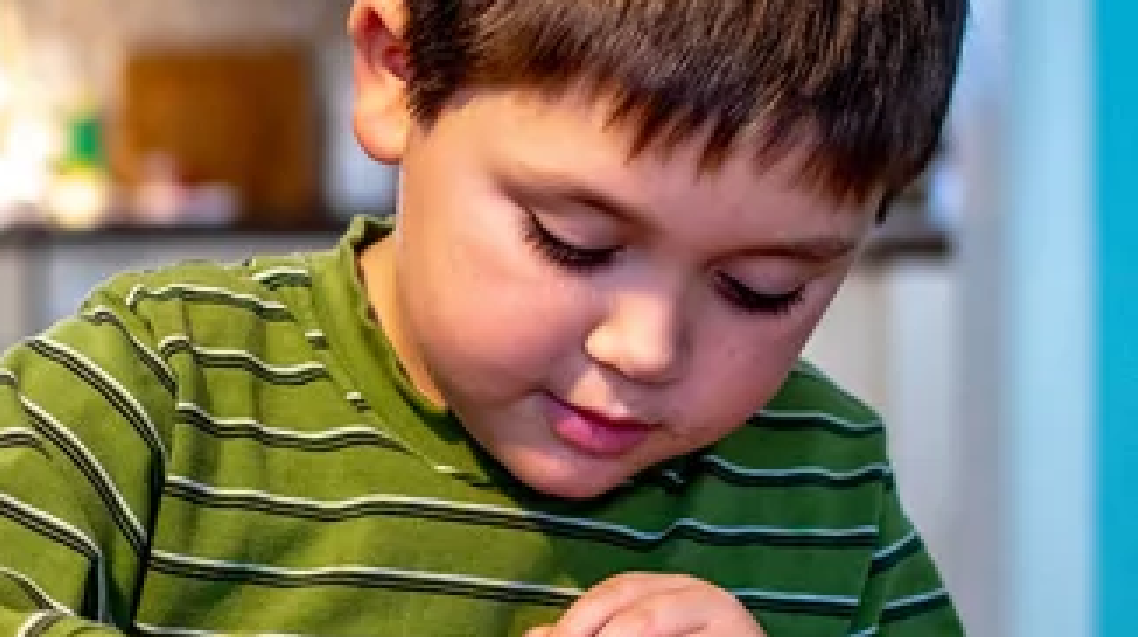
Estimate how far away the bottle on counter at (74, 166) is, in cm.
627.7
